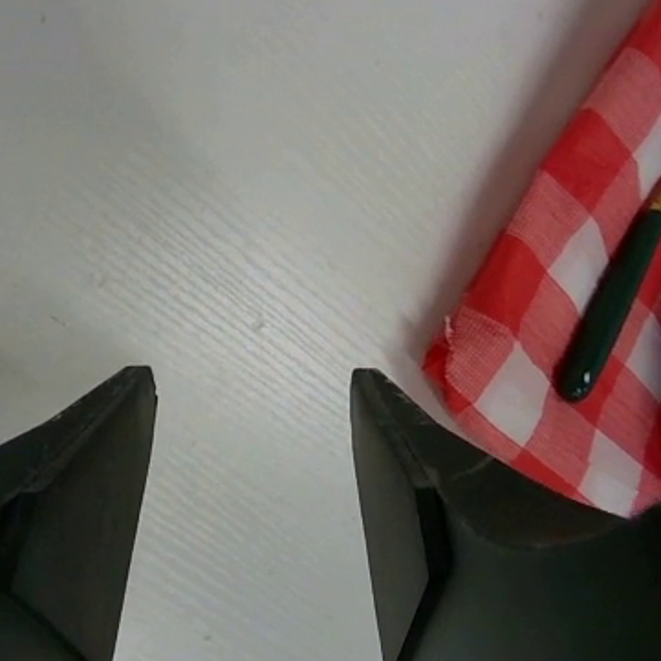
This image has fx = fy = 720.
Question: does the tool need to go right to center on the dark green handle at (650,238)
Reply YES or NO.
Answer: YES

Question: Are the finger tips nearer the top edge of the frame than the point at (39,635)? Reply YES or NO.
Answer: YES.

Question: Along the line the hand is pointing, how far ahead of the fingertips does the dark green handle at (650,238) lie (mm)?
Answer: 105 mm more.

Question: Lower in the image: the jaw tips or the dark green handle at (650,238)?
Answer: The jaw tips are lower in the image.

